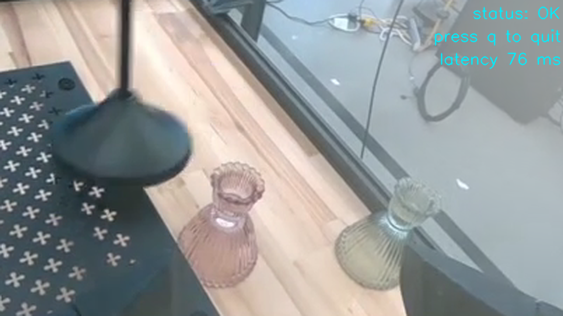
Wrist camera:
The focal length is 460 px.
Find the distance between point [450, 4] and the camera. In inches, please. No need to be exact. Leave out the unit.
105
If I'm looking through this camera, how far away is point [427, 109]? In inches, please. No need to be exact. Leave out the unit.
85
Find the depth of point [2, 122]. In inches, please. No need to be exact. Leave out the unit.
9
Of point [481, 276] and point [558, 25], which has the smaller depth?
point [481, 276]
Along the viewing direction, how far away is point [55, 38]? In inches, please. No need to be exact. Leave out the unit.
20
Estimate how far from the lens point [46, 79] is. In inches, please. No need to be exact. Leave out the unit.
11
